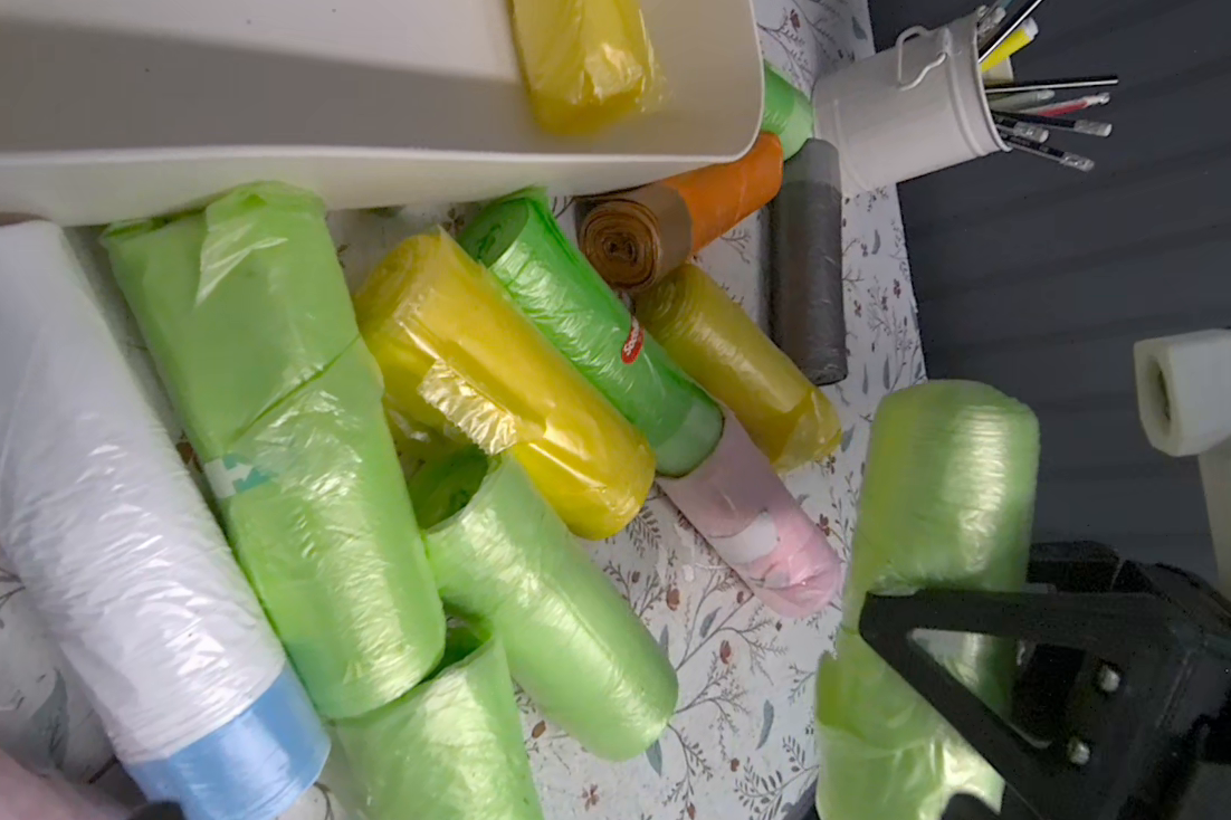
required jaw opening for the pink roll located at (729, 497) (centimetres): 4.6
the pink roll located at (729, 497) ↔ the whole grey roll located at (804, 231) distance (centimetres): 19.8
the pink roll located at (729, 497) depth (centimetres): 35.8
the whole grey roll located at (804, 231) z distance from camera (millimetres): 472
